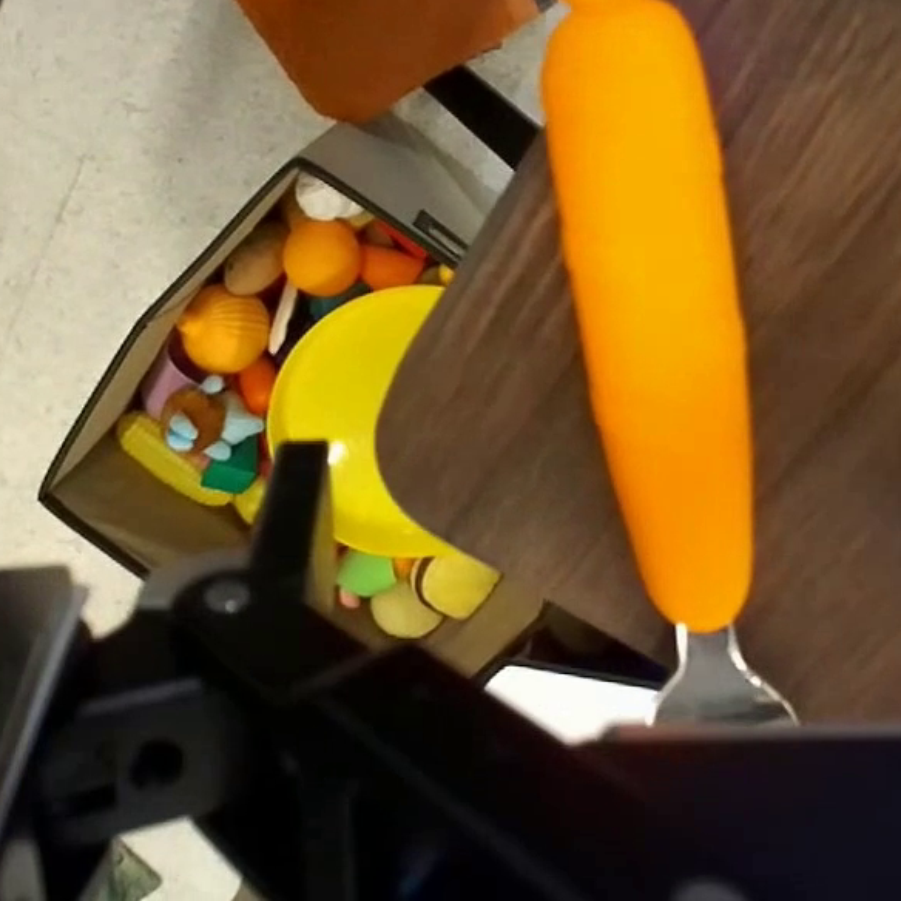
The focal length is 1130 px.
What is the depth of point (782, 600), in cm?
17.5
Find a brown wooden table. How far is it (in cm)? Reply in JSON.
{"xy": [864, 298], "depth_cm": 15.9}
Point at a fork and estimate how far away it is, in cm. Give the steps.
Position in the image: (658, 298)
Opposite edges: (578, 334), (740, 312)
Apparent size = sqrt((740 - 578)^2 + (334 - 312)^2) = 163 px
Physical size ≈ 2.2 cm
Distance from the camera = focal length * physical size / apparent size = 1130 * 2.2 / 163 = 15.3 cm
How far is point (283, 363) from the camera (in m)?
0.761
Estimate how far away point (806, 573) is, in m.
0.173
